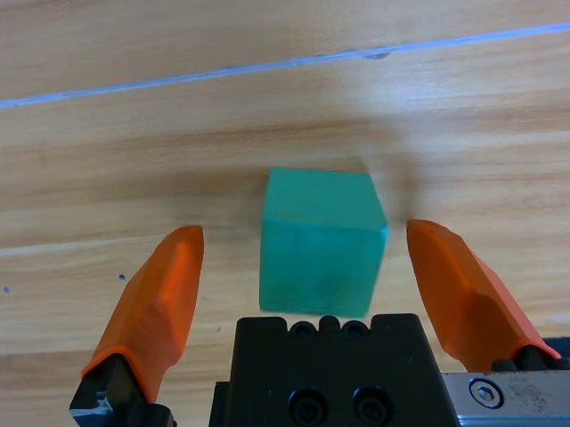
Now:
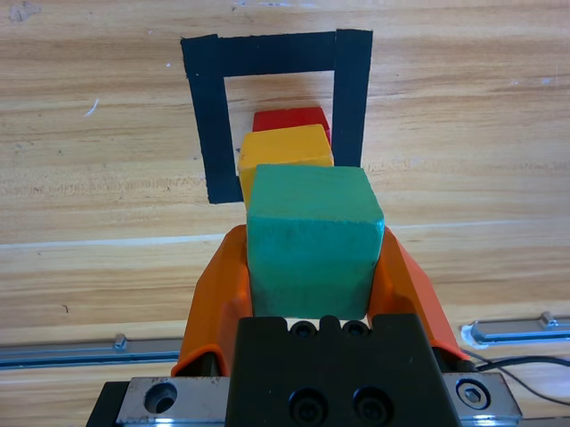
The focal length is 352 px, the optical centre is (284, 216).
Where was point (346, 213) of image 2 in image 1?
moved
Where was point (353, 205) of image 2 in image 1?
moved
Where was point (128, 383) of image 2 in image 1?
on the gripper
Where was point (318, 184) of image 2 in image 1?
moved
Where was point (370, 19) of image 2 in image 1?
out of view
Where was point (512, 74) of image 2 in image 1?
out of view
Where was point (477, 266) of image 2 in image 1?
out of view
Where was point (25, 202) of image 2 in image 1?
out of view
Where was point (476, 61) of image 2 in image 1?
out of view
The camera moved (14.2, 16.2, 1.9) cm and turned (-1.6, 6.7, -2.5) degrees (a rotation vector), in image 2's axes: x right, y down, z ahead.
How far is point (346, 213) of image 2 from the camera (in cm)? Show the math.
In image 1: it moved, so can't triangulate
Estimated depth ≈ 10.7 cm
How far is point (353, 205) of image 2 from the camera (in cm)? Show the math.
In image 1: it moved, so can't triangulate
Estimated depth ≈ 11.1 cm
